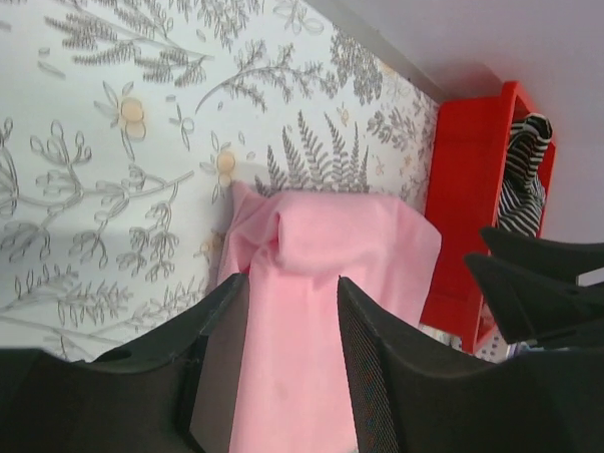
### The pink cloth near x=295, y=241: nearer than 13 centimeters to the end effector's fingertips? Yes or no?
Yes.

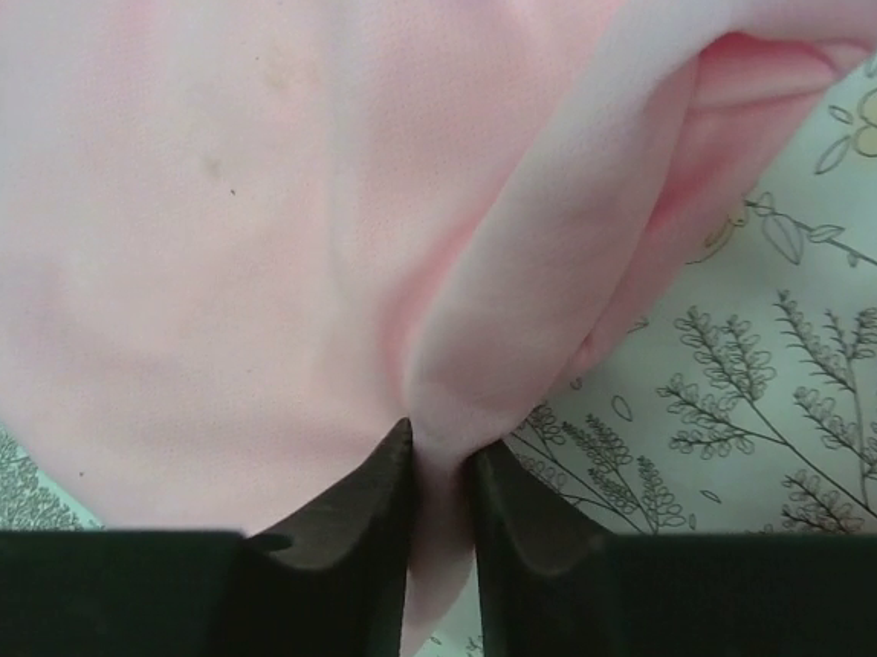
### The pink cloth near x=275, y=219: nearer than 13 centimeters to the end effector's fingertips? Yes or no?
Yes.

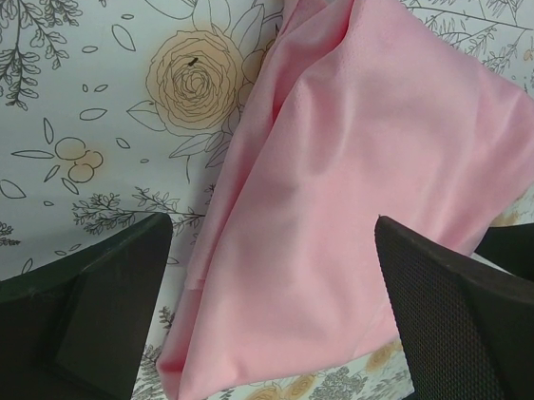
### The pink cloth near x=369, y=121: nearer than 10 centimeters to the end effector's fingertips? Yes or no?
Yes.

